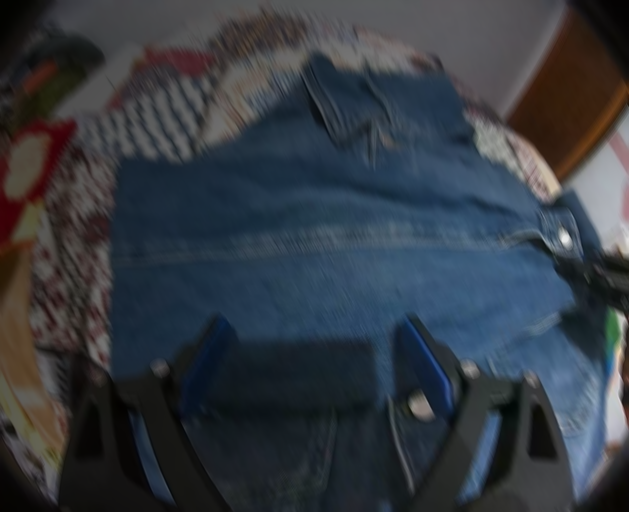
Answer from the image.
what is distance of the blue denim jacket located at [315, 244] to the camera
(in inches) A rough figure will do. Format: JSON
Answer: {"value_in": 6}
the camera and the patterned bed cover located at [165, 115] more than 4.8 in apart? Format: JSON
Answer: {"value": true}
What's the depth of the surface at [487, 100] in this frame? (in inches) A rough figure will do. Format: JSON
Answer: {"value_in": 51}
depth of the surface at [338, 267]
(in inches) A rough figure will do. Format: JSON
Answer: {"value_in": 6}
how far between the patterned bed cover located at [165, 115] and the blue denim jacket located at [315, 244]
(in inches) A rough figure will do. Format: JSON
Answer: {"value_in": 9}
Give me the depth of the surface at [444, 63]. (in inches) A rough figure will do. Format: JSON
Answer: {"value_in": 42}
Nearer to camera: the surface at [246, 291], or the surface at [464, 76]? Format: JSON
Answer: {"value": "surface at [246, 291]"}
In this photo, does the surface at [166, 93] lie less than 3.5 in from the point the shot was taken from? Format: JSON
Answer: {"value": false}
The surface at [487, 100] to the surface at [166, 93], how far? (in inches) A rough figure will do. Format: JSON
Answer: {"value_in": 87}
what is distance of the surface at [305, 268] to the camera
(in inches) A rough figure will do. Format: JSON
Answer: {"value_in": 6}
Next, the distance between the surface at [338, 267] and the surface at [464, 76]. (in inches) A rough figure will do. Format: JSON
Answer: {"value_in": 76}
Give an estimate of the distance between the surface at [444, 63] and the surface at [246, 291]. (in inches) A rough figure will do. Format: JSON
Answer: {"value_in": 72}
